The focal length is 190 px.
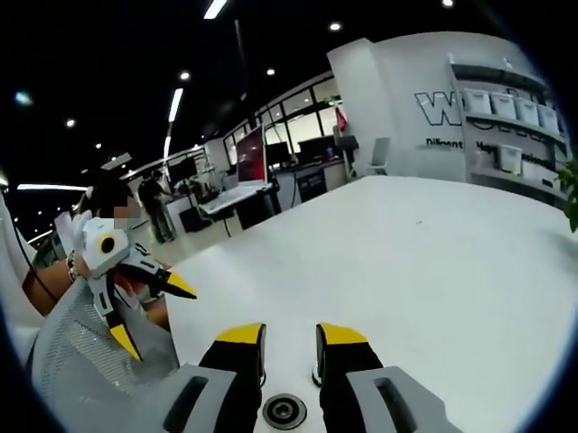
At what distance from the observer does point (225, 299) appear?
329 mm

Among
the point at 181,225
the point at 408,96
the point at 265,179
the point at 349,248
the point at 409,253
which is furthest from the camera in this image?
the point at 181,225

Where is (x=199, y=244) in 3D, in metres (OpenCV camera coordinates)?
(-1.439, 0.225, 2.730)

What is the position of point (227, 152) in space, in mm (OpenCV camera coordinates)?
(-1827, -2234, 4885)

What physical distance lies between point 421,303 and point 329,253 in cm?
22.0

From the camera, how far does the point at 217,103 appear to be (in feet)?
10.29

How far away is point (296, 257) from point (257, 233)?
0.22m

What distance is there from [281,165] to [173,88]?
7.715 ft

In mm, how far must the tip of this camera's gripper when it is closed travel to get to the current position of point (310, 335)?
128

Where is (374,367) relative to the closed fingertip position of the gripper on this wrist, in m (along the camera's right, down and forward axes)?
(0.029, -0.007, -0.069)

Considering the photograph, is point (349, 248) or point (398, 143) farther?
point (398, 143)

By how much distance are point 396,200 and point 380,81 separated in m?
2.03

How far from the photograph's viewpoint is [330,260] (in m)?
0.38

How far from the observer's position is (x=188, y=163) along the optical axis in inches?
122.80

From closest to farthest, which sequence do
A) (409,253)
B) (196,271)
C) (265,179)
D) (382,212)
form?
1. (409,253)
2. (196,271)
3. (382,212)
4. (265,179)

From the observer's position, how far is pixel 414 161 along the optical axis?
102.0 cm

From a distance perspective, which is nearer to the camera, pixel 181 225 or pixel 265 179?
pixel 265 179

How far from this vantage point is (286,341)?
0.729 feet

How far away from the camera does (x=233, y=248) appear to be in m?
0.53

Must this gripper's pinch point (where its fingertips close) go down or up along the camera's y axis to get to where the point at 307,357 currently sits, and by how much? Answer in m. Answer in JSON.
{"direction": "down", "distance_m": 0.092}

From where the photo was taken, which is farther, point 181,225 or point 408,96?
point 181,225

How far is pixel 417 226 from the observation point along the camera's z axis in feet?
1.34

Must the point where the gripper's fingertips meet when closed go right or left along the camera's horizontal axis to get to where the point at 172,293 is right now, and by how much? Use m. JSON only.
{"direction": "left", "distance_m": 0.172}

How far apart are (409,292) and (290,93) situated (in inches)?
161.05

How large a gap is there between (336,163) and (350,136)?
0.41 meters

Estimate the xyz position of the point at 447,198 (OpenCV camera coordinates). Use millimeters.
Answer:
(570, -116, 520)

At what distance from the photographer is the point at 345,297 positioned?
0.27 metres
